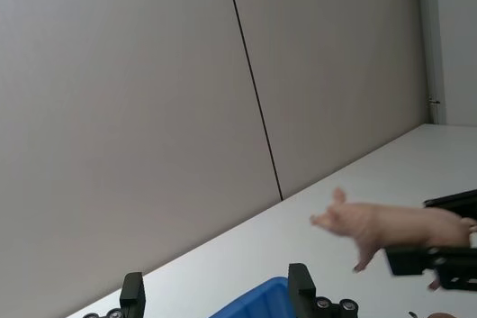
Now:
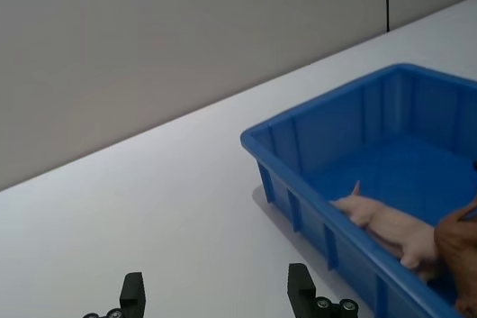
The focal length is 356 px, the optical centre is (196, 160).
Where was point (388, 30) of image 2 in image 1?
[281, 198]
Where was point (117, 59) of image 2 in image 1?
[14, 261]
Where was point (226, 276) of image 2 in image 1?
out of view
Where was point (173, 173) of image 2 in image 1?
out of view
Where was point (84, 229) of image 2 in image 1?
out of view
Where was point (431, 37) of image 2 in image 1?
[316, 207]
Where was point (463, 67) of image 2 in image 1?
[343, 246]
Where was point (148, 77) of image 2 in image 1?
[49, 273]
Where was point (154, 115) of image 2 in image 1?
[57, 310]
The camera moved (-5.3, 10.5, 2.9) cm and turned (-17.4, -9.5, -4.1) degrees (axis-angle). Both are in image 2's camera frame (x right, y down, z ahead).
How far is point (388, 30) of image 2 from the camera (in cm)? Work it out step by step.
Same point in image 1: (281, 198)
Lens distortion: small
Corrected for the turn = (281, 198) rotated by (17.4, 9.5, 4.1) degrees = (349, 96)
Disparity in y = 96 - 30 = 66 px
Pixels from centre = 96 - 160 = -64 px
Depth = (focal length · move down - pixels from centre · move ahead) / disparity = (356 · 10.5 - (-64) · 2.9) / 66 = (3738 - (-185.6)) / 66 = 3923.6 / 66 = 59.4 cm
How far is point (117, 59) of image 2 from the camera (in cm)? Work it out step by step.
Same point in image 1: (14, 261)
Lens distortion: small
Corrected for the turn = (14, 261) rotated by (17.4, 9.5, 4.1) degrees = (86, 137)
Disparity in y = 137 - 59 = 78 px
Pixels from centre = 137 - 160 = -23 px
Depth = (focal length · move down - pixels from centre · move ahead) / disparity = (356 · 10.5 - (-23) · 2.9) / 78 = (3738 - (-66.7)) / 78 = 3804.7 / 78 = 48.8 cm
